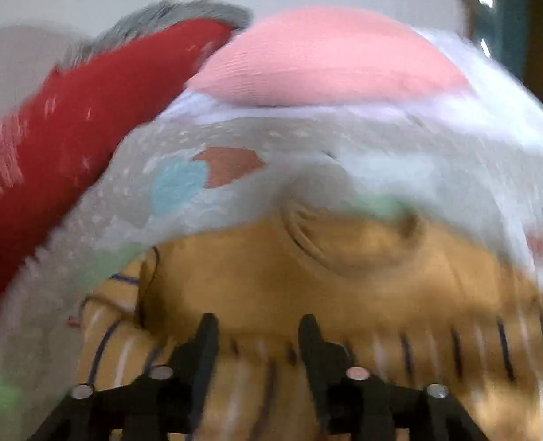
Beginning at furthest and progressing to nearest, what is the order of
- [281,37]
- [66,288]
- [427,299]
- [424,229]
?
1. [281,37]
2. [66,288]
3. [424,229]
4. [427,299]

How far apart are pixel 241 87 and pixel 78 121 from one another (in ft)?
0.897

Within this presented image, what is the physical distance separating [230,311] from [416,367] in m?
0.152

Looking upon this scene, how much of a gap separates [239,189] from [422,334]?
245 millimetres

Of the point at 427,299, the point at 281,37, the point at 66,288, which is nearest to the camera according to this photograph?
the point at 427,299

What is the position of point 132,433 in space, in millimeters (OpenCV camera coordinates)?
(-35, 52, 46)

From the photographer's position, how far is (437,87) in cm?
28.6

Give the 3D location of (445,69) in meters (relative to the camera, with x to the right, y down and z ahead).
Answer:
(0.229, -0.206, 0.265)

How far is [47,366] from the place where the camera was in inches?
8.33

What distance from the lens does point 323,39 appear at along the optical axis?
0.313 meters

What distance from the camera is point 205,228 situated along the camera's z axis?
29.6cm

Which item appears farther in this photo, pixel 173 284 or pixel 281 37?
pixel 281 37

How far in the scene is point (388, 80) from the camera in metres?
0.305

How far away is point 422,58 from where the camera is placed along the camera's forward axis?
274 mm

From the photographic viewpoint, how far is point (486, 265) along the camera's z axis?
0.175 m

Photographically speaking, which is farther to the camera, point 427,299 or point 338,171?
point 338,171

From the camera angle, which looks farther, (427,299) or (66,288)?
(66,288)

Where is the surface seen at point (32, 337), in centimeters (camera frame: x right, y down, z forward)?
(-33.0, 15.2, 23.9)

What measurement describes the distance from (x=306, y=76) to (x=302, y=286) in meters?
0.280

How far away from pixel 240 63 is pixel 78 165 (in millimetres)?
293

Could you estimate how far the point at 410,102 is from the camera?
1.118ft

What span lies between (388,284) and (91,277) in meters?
0.334

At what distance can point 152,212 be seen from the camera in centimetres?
33.4
